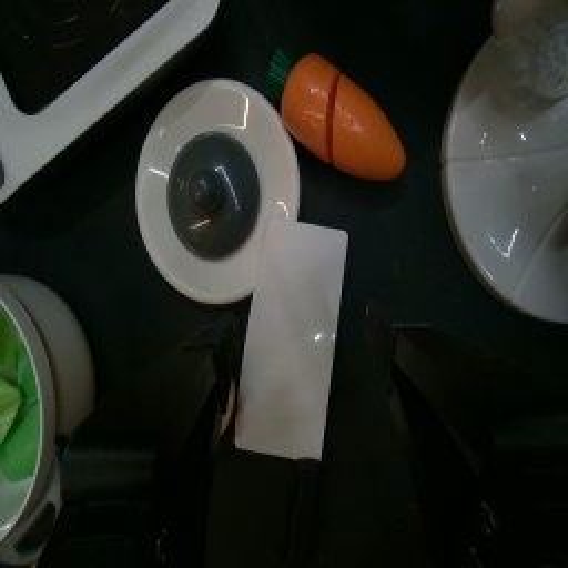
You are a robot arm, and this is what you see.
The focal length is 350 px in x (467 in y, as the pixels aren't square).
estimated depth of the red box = not visible
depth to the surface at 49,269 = 24.0 cm
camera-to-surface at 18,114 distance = 20.1 cm
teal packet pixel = no teal packet visible
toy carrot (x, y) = 345,116
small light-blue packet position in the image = no small light-blue packet in view
